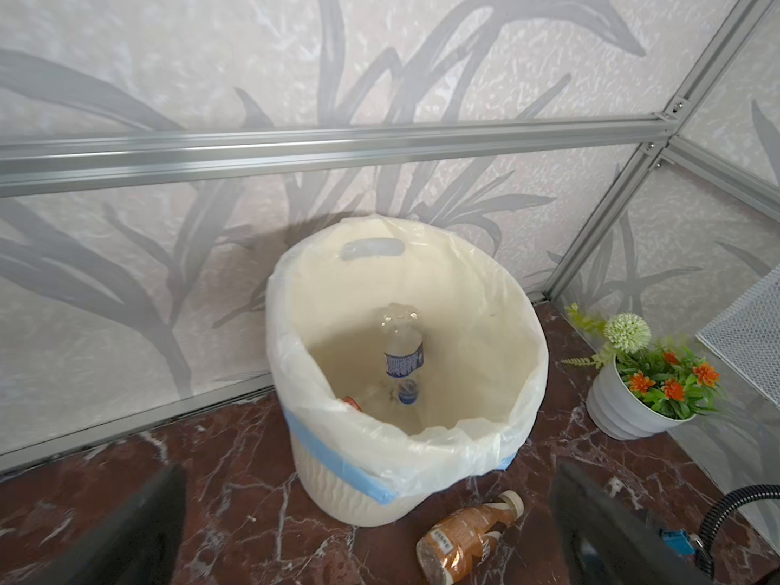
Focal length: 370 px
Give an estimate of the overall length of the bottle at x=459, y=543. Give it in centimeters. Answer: About 16.4 cm.
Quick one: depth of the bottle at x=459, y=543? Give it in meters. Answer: Around 0.439 m.
